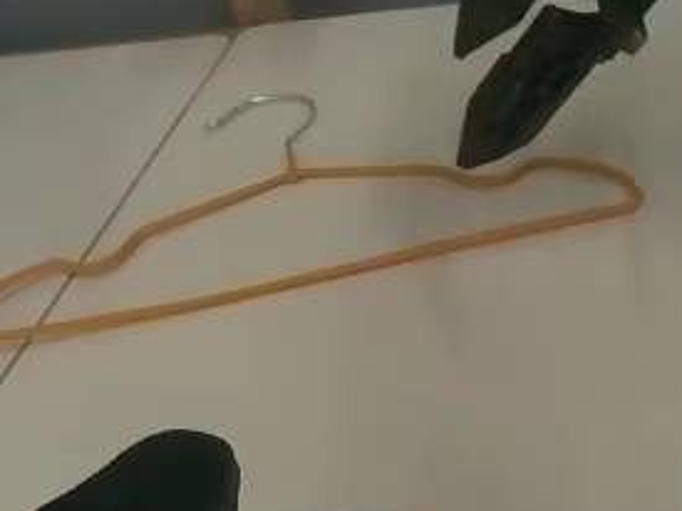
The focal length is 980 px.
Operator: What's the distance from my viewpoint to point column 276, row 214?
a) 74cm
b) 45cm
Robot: b) 45cm
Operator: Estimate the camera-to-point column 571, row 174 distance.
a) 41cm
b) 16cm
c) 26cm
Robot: a) 41cm
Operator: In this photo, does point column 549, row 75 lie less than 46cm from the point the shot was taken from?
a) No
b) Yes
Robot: b) Yes
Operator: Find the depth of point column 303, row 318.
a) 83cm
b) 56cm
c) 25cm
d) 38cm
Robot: d) 38cm
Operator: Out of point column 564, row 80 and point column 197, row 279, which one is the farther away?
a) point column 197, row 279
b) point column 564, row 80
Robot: a) point column 197, row 279
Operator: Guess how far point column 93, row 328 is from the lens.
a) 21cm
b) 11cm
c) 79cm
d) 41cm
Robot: d) 41cm
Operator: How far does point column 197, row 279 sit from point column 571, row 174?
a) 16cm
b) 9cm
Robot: a) 16cm
